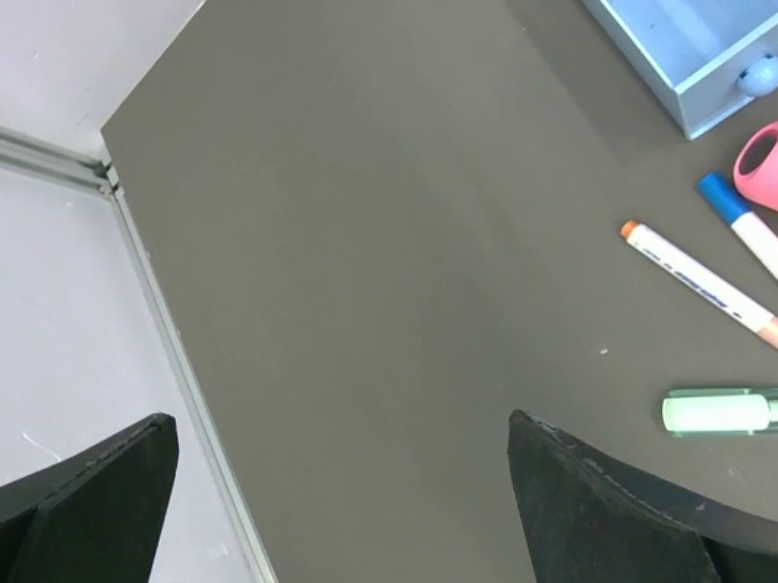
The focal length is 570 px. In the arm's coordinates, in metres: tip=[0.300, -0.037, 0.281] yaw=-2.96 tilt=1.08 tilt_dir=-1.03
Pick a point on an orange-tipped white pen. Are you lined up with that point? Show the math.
Orange-tipped white pen: pixel (639, 235)
Going straight down, the gripper lands at: (564, 416)
Gap right in the image ≈ 0.050 m
Gap up in the image ≈ 0.108 m
Image right, in the arm's axes = (cos(yaw), sin(yaw)) = (cos(-2.96), sin(-2.96)) = (-0.984, -0.181)
Image up, in the arm's axes = (-sin(yaw), cos(yaw)) = (0.181, -0.984)
Move = gap right × image right + gap up × image up = 0.050 × (-0.984, -0.181) + 0.108 × (0.181, -0.984) = (-0.030, -0.115) m
Goal = tip + move = (0.300, -0.037) + (-0.030, -0.115) = (0.270, -0.152) m
Distance to move = √((-0.030)² + (-0.115)²) = 0.119 m
Lined up (within 0.02 m)? 0.119 ≥ 0.02, so no
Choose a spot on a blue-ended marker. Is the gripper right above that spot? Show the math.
Blue-ended marker: pixel (730, 205)
Going straight down, the gripper lands at: (564, 416)
Gap right in the image ≈ 0.096 m
Gap up in the image ≈ 0.117 m
Image right, in the arm's axes = (cos(yaw), sin(yaw)) = (cos(-2.96), sin(-2.96)) = (-0.984, -0.181)
Image up, in the arm's axes = (-sin(yaw), cos(yaw)) = (0.181, -0.984)
Move = gap right × image right + gap up × image up = 0.096 × (-0.984, -0.181) + 0.117 × (0.181, -0.984) = (-0.073, -0.133) m
Goal = tip + move = (0.300, -0.037) + (-0.073, -0.133) = (0.227, -0.170) m
Distance to move = √((-0.073)² + (-0.133)²) = 0.152 m
Lined up (within 0.02 m)? 0.152 ≥ 0.02, so no
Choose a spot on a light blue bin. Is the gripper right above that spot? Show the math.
Light blue bin: pixel (687, 50)
Going straight down, the gripper lands at: (564, 416)
Gap right in the image ≈ 0.081 m
Gap up in the image ≈ 0.214 m
Image right, in the arm's axes = (cos(yaw), sin(yaw)) = (cos(-2.96), sin(-2.96)) = (-0.984, -0.181)
Image up, in the arm's axes = (-sin(yaw), cos(yaw)) = (0.181, -0.984)
Move = gap right × image right + gap up × image up = 0.081 × (-0.984, -0.181) + 0.214 × (0.181, -0.984) = (-0.041, -0.225) m
Goal = tip + move = (0.300, -0.037) + (-0.041, -0.225) = (0.259, -0.262) m
Distance to move = √((-0.041)² + (-0.225)²) = 0.229 m
Lined up (within 0.02 m)? 0.229 ≥ 0.02, so no
